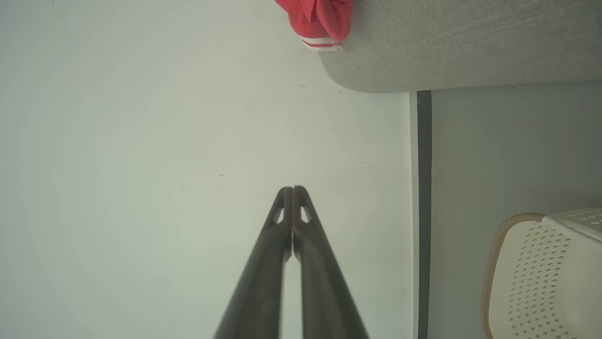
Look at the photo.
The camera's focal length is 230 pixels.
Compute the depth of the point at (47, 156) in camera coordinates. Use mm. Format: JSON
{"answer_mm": 476}
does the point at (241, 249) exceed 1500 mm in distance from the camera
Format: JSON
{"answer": false}
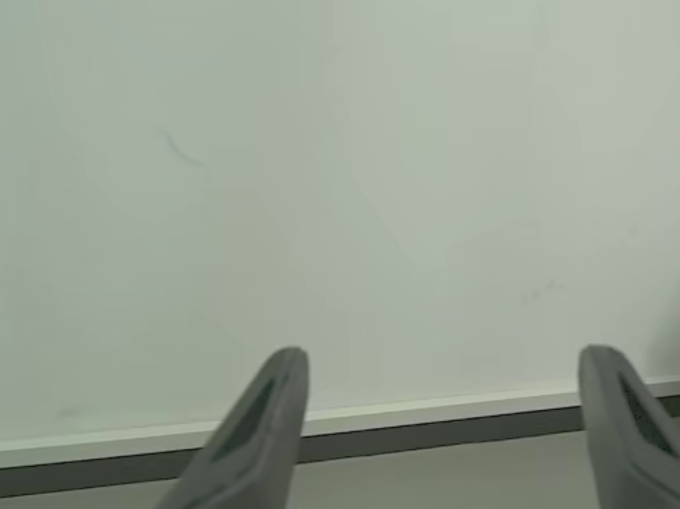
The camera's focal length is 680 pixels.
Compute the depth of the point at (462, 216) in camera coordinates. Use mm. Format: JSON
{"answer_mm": 653}
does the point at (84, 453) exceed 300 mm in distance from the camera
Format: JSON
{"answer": true}
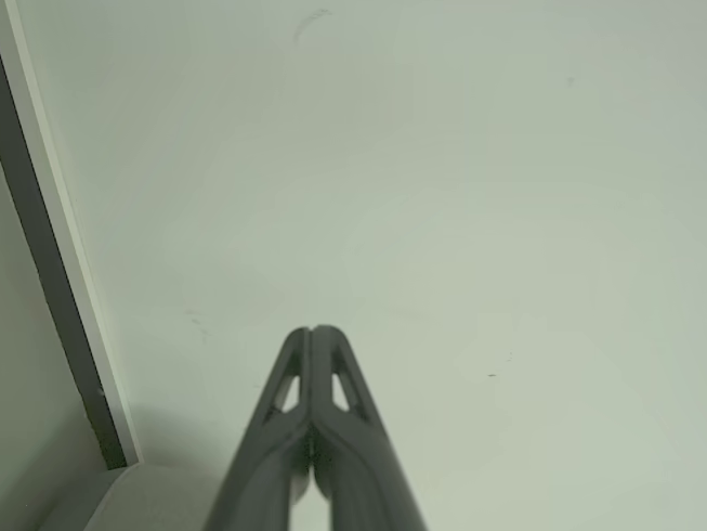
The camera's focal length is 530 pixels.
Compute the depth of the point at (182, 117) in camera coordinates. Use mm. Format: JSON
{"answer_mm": 520}
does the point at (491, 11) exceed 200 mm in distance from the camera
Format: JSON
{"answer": true}
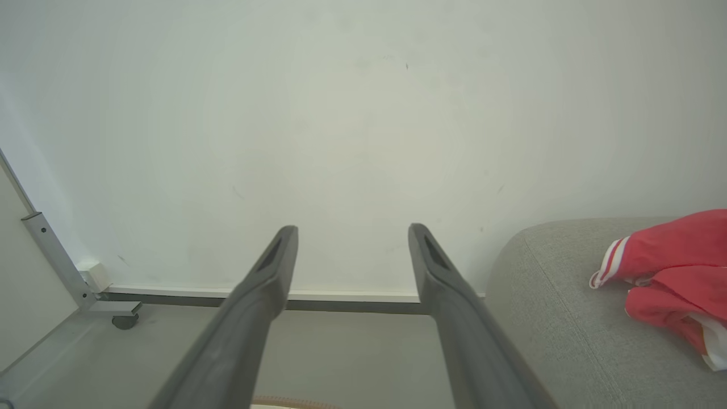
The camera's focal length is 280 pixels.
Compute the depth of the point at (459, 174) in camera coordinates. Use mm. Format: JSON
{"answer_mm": 535}
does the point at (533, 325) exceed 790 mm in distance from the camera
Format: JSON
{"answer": false}
